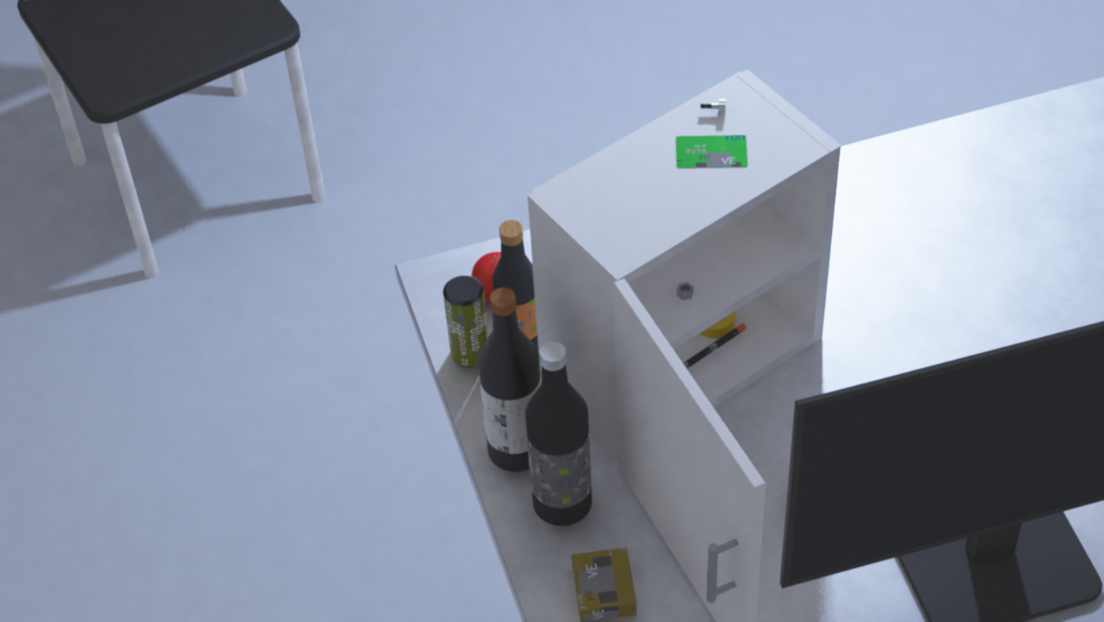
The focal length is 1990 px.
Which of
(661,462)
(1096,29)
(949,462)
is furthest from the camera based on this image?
(1096,29)

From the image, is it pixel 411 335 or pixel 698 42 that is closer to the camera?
pixel 411 335

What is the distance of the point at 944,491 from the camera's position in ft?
7.477

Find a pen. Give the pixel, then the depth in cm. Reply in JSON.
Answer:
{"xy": [714, 346], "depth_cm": 265.8}

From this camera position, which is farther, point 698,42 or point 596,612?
point 698,42

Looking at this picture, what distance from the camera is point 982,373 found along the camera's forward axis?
2.123 m

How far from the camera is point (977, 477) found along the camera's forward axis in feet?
7.473

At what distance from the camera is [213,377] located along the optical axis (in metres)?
3.857

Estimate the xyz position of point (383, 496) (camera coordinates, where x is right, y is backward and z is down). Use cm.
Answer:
(-30.9, -365.9, 33.9)

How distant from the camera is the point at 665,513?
8.013 feet

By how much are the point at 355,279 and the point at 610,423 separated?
1.565 metres

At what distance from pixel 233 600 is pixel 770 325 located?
129.7 cm

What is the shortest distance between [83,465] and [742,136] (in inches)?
70.14

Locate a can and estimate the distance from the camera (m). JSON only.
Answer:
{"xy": [465, 319], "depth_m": 2.605}

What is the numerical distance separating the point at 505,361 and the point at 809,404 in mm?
471

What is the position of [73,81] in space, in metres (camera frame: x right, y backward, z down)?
(-0.897, -3.740, -0.429)

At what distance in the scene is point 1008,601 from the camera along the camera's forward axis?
2404 millimetres

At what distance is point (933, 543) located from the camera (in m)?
2.360

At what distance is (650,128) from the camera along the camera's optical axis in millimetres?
2449
